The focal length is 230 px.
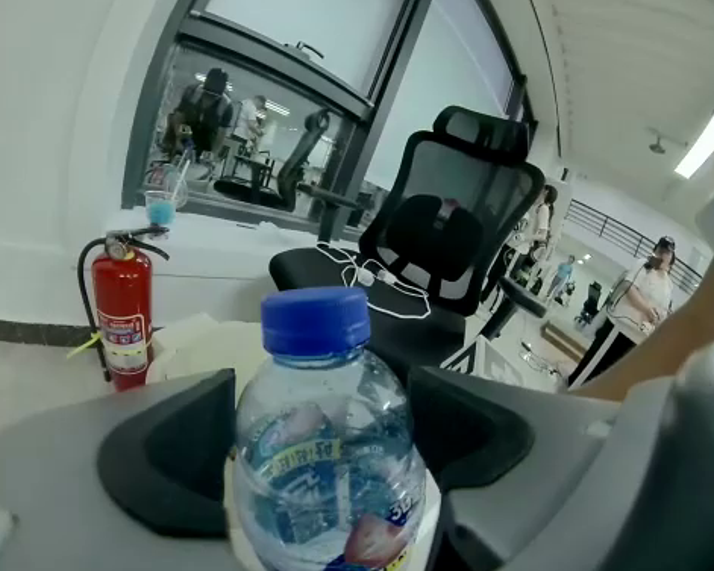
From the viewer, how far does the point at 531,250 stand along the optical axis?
8.602 ft

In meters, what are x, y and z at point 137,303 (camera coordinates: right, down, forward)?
(-0.444, 0.049, 0.342)

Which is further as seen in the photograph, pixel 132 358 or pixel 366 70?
pixel 366 70

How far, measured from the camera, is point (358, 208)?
754mm

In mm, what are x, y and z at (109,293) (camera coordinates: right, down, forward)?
(-460, 28, 285)

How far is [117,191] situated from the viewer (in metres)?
0.414

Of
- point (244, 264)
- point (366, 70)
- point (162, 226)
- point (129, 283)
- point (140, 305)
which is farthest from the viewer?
point (366, 70)

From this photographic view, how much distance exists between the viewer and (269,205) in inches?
38.17

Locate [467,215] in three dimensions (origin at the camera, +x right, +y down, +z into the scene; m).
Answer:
(0.381, -0.229, 0.734)

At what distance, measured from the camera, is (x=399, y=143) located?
3.949 ft

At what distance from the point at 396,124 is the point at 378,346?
1233 mm

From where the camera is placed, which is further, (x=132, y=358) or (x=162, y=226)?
(x=162, y=226)

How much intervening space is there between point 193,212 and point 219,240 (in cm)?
23.3

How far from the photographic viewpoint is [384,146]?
3.760ft

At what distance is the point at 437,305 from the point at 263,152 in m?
0.904

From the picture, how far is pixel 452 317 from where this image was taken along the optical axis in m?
0.668

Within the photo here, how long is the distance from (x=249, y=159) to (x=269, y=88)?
0.304 meters

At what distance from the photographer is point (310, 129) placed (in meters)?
0.873

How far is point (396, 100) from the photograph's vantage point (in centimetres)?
101.7

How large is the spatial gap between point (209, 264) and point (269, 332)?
0.647 metres

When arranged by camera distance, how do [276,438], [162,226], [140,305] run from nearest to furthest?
[276,438]
[140,305]
[162,226]

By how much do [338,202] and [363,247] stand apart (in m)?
0.287

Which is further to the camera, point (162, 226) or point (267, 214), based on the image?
point (267, 214)
